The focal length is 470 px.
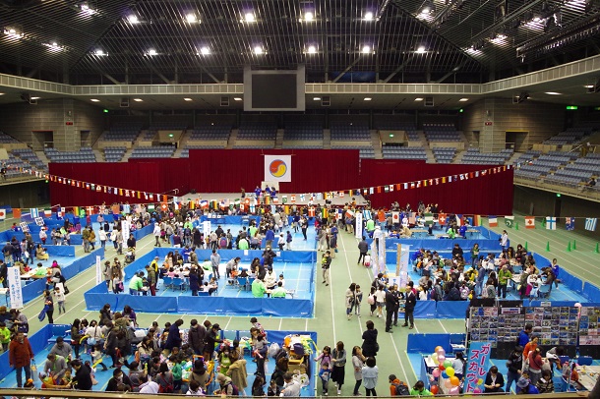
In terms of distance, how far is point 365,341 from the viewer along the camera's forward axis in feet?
39.1

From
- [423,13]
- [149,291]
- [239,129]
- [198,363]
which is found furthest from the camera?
[239,129]

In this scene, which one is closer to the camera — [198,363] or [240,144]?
[198,363]

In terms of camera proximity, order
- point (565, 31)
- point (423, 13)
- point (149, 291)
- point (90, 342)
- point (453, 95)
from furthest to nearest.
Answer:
point (453, 95), point (423, 13), point (565, 31), point (149, 291), point (90, 342)

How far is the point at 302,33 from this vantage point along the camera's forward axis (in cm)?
3369

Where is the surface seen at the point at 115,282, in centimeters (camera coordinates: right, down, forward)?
(-687, 310, 1758)

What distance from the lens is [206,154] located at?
4141 cm

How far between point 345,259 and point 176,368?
13517 mm

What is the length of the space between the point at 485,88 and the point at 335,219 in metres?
19.3

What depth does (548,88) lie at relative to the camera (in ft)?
106

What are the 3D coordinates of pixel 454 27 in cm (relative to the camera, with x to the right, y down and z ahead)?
(1025, -1142, 3120)

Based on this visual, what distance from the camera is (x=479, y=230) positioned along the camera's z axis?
28141 mm

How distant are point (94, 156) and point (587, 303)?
130ft

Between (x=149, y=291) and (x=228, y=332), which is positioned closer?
(x=228, y=332)

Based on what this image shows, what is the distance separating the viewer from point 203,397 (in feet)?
11.5

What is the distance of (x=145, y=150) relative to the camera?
1738 inches

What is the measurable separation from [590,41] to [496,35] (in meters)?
5.25

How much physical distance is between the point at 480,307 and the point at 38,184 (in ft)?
132

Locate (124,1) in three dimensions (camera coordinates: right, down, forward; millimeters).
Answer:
(-11230, -12677, 30172)

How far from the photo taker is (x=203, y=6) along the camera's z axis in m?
30.5

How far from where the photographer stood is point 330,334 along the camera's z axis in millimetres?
14703

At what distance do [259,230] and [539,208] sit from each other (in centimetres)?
2267

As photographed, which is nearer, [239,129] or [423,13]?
[423,13]
